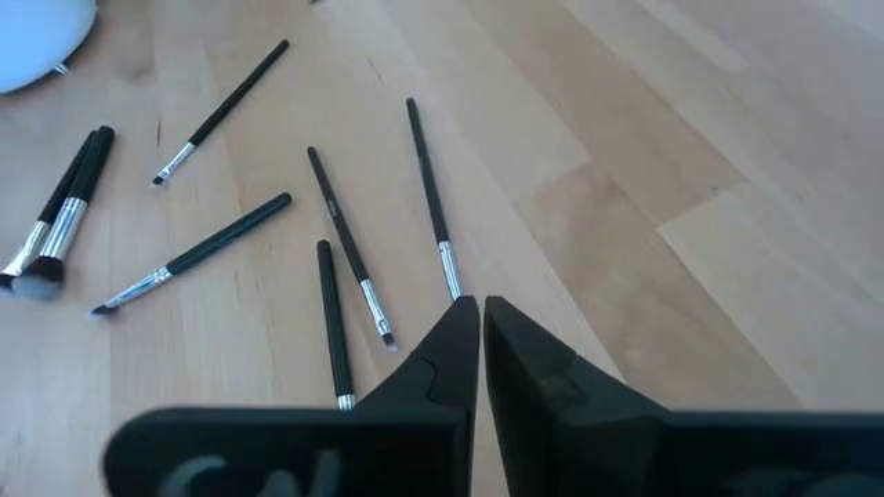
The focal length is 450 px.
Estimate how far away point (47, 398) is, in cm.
24.8
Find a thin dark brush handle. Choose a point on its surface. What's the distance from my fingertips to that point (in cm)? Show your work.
Where the fingertips would meet: pixel (486, 325), depth ≈ 10.9 cm
Thin dark brush handle: pixel (250, 221), depth ≈ 26.0 cm
Forward = object depth - fingertip depth = 26.0 - 10.9 = 15.1 cm
Right of the fingertips ≈ -12.2 cm
Down from the fingertips ≈ -3.4 cm
Distance = √(forward² + right² + down²) = √(15.1² + (-12.2)² + (-3.4)²) = 19.7 cm
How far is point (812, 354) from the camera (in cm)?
16.3
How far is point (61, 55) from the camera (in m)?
0.404
